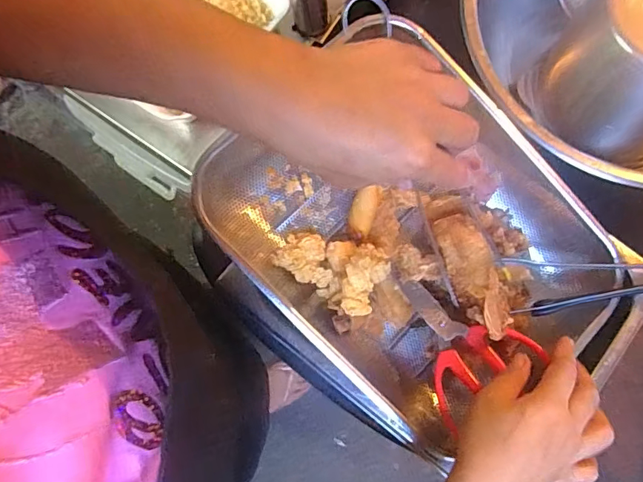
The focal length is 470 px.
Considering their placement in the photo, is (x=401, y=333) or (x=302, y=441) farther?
(x=302, y=441)

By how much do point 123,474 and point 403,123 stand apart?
22.1cm

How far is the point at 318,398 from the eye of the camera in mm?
1128

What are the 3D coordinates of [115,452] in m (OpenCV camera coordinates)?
(-0.090, 0.095, 0.215)

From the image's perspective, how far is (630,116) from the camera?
44.7cm

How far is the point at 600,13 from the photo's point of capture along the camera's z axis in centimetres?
44.0

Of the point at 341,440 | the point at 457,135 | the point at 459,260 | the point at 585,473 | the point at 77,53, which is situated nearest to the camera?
the point at 77,53

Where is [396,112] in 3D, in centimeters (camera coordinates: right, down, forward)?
(4.3, -7.1, 26.0)

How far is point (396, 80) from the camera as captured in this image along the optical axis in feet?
0.86

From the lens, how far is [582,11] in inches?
18.34

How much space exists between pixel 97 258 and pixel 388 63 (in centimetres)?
18.7

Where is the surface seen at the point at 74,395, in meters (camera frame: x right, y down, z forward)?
(-0.105, 0.068, 0.212)

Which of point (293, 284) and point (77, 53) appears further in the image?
point (293, 284)

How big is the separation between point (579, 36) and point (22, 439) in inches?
21.62

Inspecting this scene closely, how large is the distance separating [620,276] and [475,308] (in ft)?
0.48

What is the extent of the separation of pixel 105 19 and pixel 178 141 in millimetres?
258

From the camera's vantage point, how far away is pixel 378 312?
0.42 meters

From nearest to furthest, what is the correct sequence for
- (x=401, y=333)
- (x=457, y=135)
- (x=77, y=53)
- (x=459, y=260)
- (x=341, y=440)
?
1. (x=77, y=53)
2. (x=457, y=135)
3. (x=459, y=260)
4. (x=401, y=333)
5. (x=341, y=440)

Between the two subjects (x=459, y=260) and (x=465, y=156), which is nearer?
(x=459, y=260)

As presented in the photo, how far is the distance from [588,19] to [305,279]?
38.5cm

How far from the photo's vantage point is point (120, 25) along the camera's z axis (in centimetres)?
23.9

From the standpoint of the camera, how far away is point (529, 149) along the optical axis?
0.41 m

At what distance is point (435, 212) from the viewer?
0.44m
